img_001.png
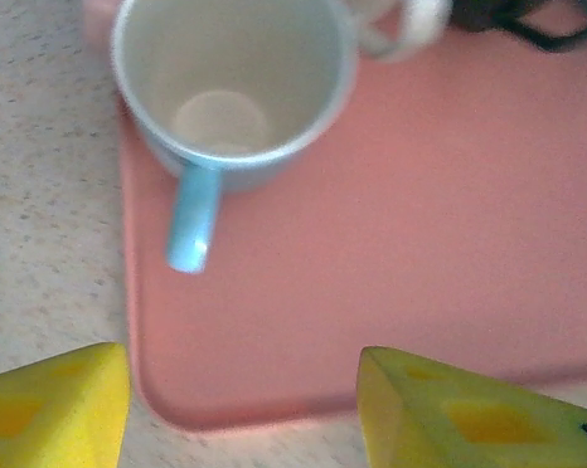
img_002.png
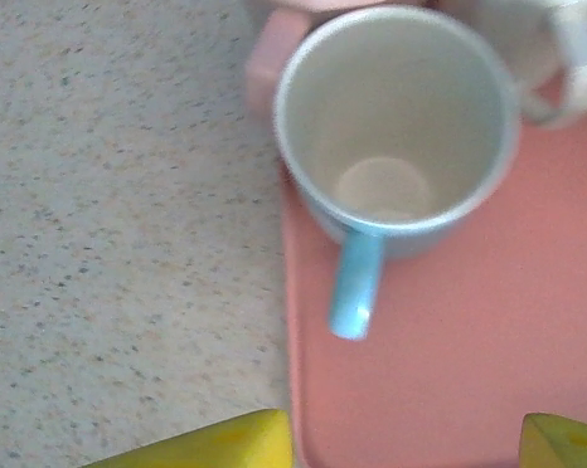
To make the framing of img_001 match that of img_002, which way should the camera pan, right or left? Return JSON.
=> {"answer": "left"}
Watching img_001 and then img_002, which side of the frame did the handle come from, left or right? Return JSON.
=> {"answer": "left"}
